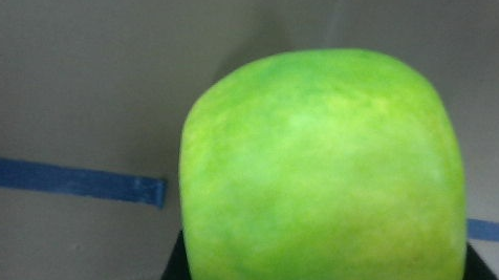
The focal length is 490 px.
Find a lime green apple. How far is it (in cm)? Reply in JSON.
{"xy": [322, 184], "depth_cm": 10.3}
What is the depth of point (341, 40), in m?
0.18
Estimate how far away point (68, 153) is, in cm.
16.0
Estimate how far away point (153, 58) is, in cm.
16.1
